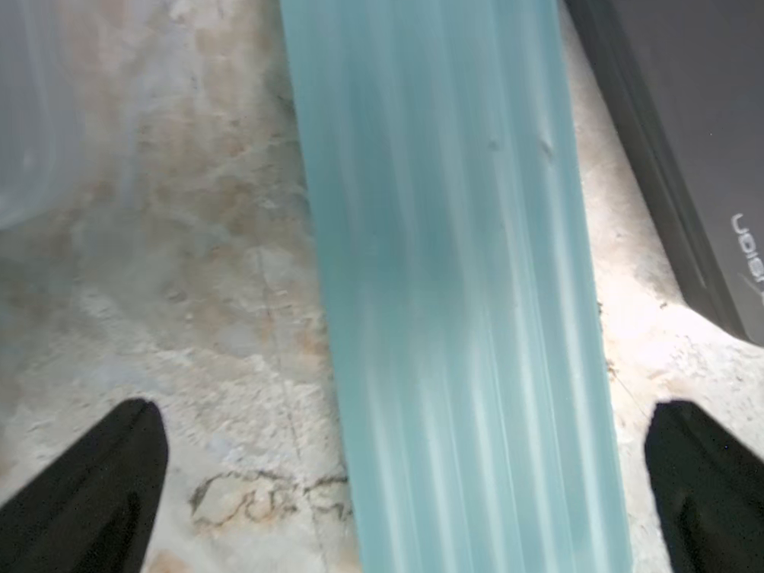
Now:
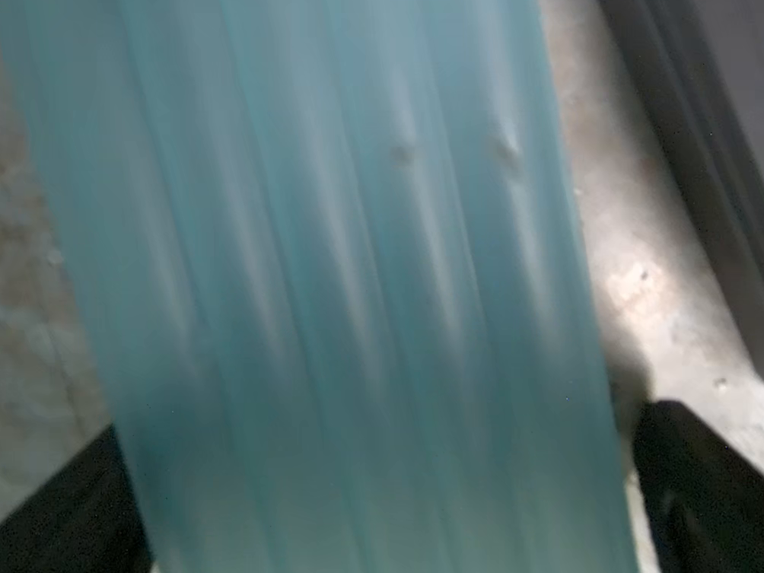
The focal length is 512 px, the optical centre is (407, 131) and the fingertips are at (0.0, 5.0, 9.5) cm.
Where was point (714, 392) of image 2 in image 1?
[661, 312]
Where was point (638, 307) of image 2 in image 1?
[615, 254]
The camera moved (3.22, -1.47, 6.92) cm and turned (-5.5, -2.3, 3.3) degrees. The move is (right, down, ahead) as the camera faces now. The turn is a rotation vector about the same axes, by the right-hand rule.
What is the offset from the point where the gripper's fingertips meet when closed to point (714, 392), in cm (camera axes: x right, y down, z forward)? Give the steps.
Match in image 1: (661, 312)
Lens distortion: small
Without the rotation = (661, 312) rotated by (5.5, 2.3, -3.3) degrees = (688, 246)
Shift in y = 246 - 392 = -146 px
Pixels from centre = 246 - 131 = 115 px
Depth = (focal length * move down - pixels from centre * move ahead) / shift = (512 * (-1.47) - 115 * 6.92) / (-146) = (-752.64 - 795.8) / (-146) = -1548.44 / (-146) = 10.6 cm
Right of the camera ≈ 6.4 cm
Down from the camera ≈ 5.1 cm
From the fingertips = (right, down, depth) - fingertips = (6.4, 5.1, 10.6) - (0.0, 5.0, 9.5) = (6.4, 0.1, 1.1) cm
Between the fingers? no
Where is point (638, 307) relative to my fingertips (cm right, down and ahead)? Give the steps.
Match in image 1: (615, 254)
Lens distortion: small
Without the rotation = (615, 254) rotated by (5.5, 2.3, -3.3) degrees = (641, 192)
Shift in y = 192 - 307 = -115 px
Pixels from centre = 192 - 131 = 61 px
Depth = (focal length * move down - pixels from centre * move ahead) / shift = (512 * (-1.47) - 61 * 6.92) / (-115) = (-752.64 - 422.12) / (-115) = -1174.76 / (-115) = 10.2 cm
Right of the camera ≈ 4.7 cm
Down from the camera ≈ 3.3 cm
From the fingertips = (right, down, depth) - fingertips = (4.7, 3.3, 10.2) - (0.0, 5.0, 9.5) = (4.7, -1.7, 0.7) cm
Between the fingers? maybe
